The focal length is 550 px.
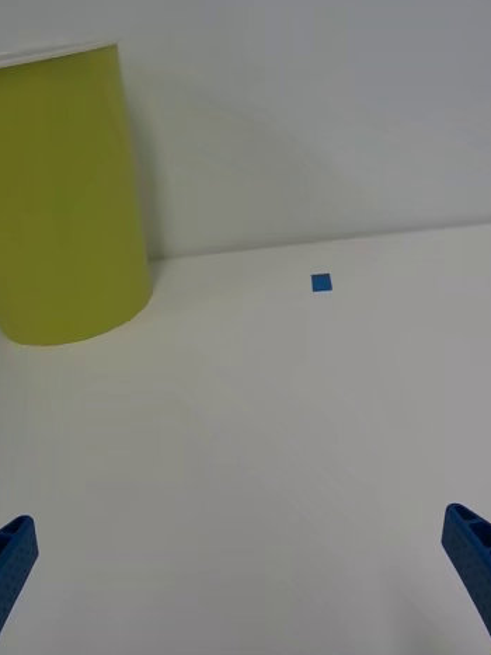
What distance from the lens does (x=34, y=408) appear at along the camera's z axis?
1.387ft

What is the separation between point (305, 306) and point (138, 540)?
0.279 m

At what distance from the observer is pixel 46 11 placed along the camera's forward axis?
531mm

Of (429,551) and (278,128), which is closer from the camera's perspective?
(429,551)

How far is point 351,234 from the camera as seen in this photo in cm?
64.5

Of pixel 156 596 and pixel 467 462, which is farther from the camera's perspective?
pixel 467 462

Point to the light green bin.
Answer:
(38,199)

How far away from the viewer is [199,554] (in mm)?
288

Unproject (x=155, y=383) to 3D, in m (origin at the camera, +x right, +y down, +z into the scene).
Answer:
(-0.071, 0.045, 0.433)

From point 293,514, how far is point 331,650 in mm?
81

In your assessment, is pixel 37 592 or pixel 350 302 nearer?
pixel 37 592

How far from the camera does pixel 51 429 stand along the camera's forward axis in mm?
397

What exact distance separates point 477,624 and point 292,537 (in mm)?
97

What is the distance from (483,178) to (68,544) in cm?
55.4

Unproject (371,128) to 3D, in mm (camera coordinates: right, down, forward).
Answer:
(129, -205, 586)

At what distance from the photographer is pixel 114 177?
469mm

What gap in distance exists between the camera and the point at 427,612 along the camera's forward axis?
24.6cm

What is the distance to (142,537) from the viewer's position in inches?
11.89
